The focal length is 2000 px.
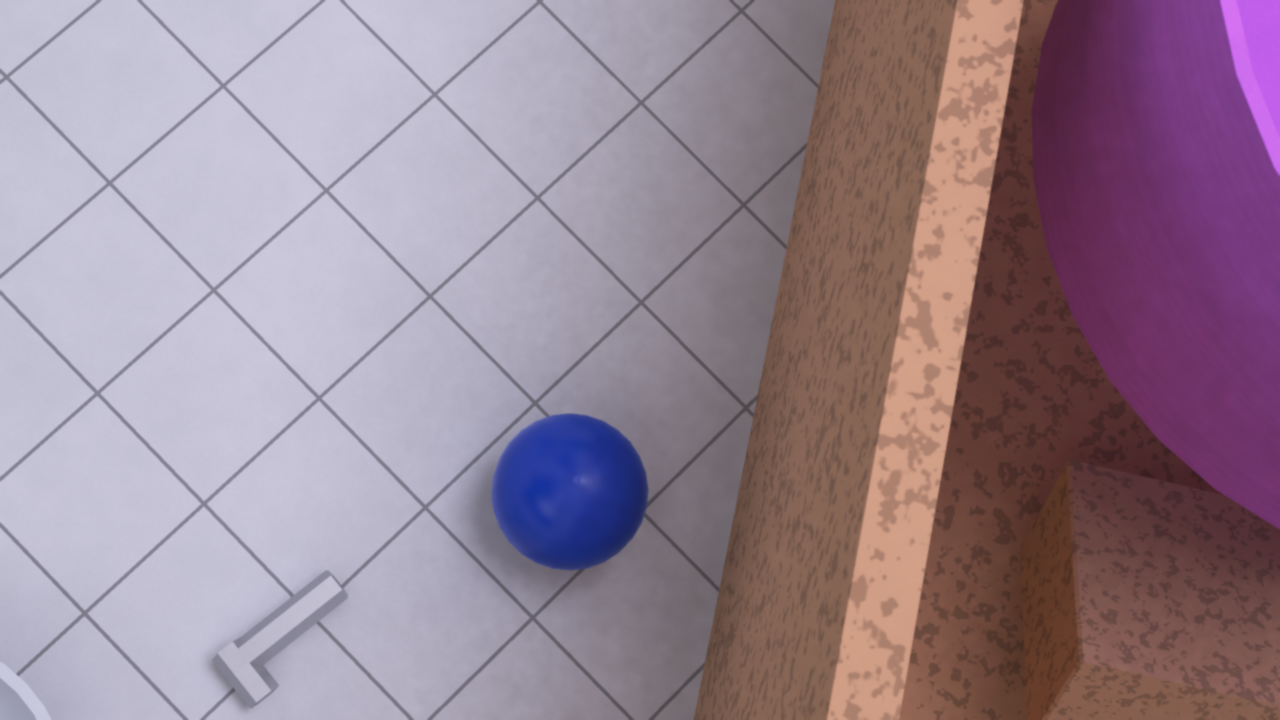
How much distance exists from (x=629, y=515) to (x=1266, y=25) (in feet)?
0.63

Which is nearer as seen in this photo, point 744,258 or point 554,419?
point 554,419

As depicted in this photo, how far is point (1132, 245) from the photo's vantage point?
411 mm

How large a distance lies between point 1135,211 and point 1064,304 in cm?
15.0

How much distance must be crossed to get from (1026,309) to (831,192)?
0.09 meters

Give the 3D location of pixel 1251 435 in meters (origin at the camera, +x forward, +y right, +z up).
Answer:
(0.413, 0.127, -0.016)

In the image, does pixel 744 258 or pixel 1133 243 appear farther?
pixel 744 258

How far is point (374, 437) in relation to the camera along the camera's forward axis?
525 millimetres

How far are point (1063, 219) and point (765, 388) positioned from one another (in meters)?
0.11

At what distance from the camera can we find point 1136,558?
0.49 meters

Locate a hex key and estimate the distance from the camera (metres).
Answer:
[276,637], 0.503 metres

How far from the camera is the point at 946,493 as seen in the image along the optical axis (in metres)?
0.54

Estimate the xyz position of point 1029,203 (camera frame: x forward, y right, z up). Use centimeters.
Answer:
(55.7, 10.9, 4.4)

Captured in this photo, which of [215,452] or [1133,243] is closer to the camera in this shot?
[1133,243]

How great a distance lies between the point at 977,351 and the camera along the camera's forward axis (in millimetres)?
546

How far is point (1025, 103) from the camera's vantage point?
56.3 cm

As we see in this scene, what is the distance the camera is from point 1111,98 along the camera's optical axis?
40.6 cm

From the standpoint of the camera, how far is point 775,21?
563 millimetres
